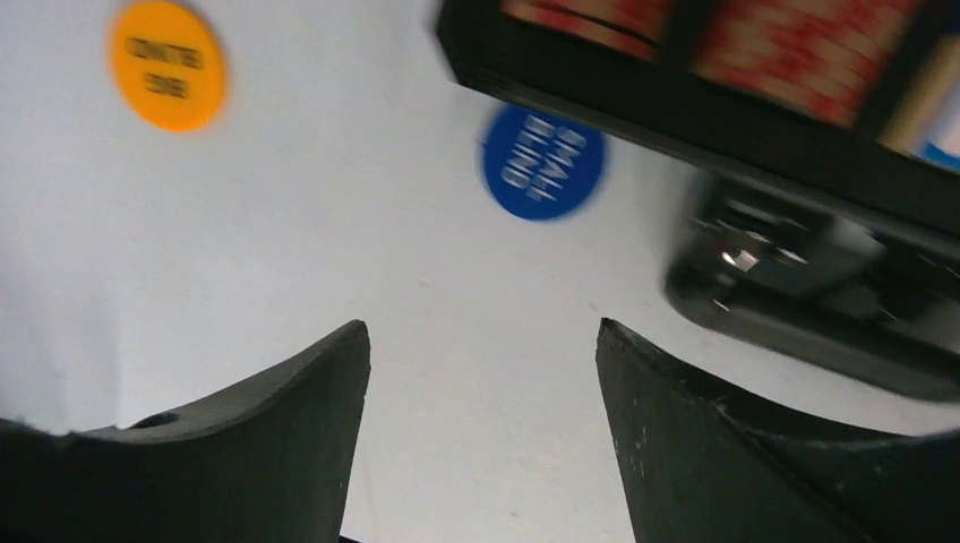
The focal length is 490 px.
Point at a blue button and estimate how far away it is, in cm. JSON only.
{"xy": [545, 153], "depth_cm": 18.7}
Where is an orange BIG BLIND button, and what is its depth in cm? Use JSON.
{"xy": [168, 57], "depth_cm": 19.2}
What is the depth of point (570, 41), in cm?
12.7
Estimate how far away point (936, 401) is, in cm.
18.1
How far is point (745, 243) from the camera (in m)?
0.148
